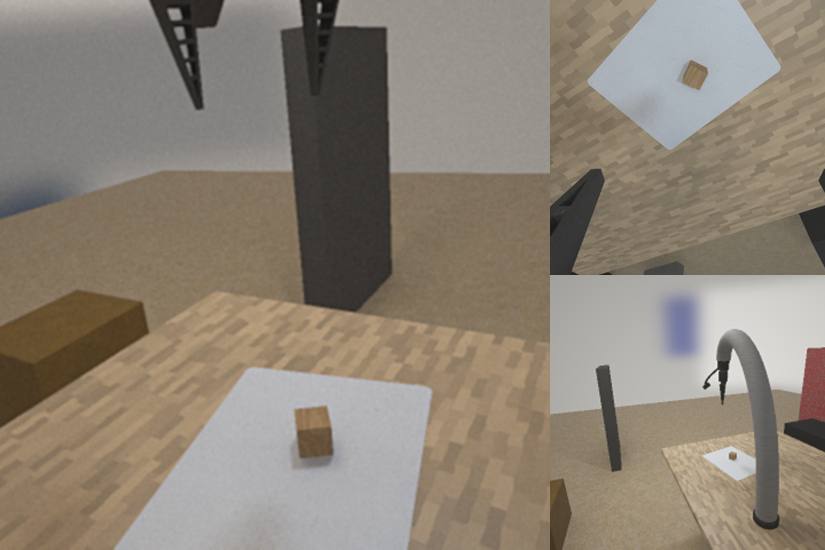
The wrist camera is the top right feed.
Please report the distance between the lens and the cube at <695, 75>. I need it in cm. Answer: 37.9 cm.
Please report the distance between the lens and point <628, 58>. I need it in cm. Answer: 40.1 cm.
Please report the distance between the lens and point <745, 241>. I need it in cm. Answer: 199.3 cm.
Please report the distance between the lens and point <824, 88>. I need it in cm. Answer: 42.2 cm.
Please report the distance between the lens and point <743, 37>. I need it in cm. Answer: 37.2 cm.
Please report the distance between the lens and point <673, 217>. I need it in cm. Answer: 68.2 cm.
